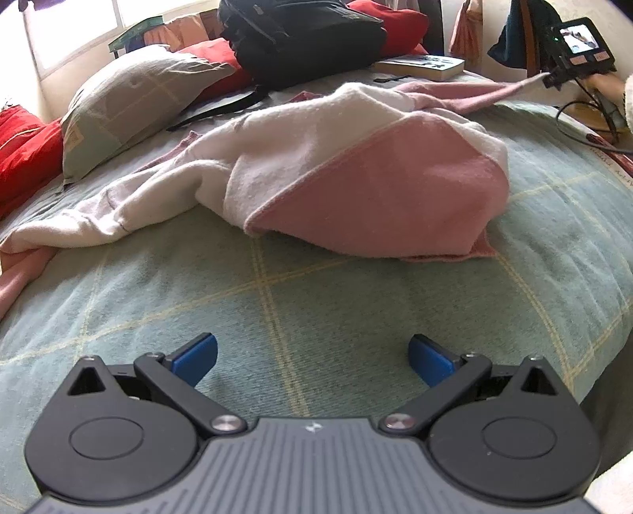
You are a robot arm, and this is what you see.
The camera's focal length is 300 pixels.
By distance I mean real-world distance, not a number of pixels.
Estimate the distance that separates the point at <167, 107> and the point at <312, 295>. Approximately 22.6 inches.
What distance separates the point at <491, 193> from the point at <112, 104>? That's roughly 27.8 inches.
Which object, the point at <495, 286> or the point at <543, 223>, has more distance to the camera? The point at <543, 223> is the more distant one.
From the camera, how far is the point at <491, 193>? The camera is 6.6 inches from the point at <491, 193>.
